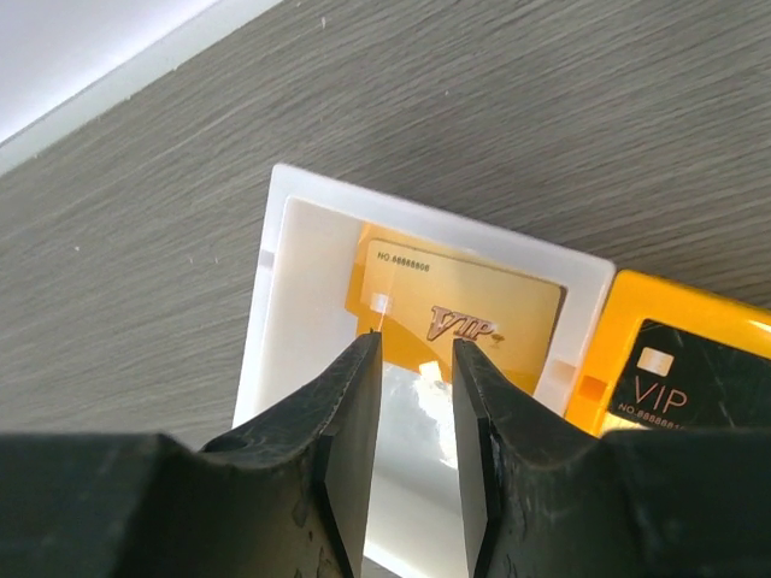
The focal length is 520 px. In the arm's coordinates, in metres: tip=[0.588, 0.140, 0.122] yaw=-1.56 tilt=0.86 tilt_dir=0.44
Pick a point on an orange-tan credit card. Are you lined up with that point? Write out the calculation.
Orange-tan credit card: pixel (431, 298)
Going straight down, the gripper lands at: (492, 313)
Gap right in the picture ≈ -0.027 m
Gap up in the picture ≈ 0.004 m
Picture right, in the arm's axes = (cos(yaw), sin(yaw)) = (cos(-1.56), sin(-1.56)) = (0.011, -1.000)
Picture up, in the arm's axes = (-sin(yaw), cos(yaw)) = (1.000, 0.011)
Move = gap right × picture right + gap up × picture up = -0.027 × (0.011, -1.000) + 0.004 × (1.000, 0.011) = (0.004, 0.027) m
Target = tip + move = (0.588, 0.140) + (0.004, 0.027) = (0.592, 0.167) m
Length of the move = √(0.004² + 0.027²) = 0.027 m
Lined up (within 0.02 m)? 0.027 ≥ 0.02, so no
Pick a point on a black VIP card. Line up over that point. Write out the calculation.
Black VIP card: pixel (694, 384)
Going straight down, the gripper lands at: (492, 313)
Gap right in the picture ≈ 0.077 m
Gap up in the picture ≈ -0.023 m
Picture right, in the arm's axes = (cos(yaw), sin(yaw)) = (cos(-1.56), sin(-1.56)) = (0.011, -1.000)
Picture up, in the arm's axes = (-sin(yaw), cos(yaw)) = (1.000, 0.011)
Move = gap right × picture right + gap up × picture up = 0.077 × (0.011, -1.000) + (-0.023) × (1.000, 0.011) = (-0.022, -0.077) m
Target = tip + move = (0.588, 0.140) + (-0.022, -0.077) = (0.566, 0.063) m
Length of the move = √((-0.022)² + (-0.077)²) = 0.080 m
Lined up already (within 0.02 m)? 0.080 ≥ 0.02, so no
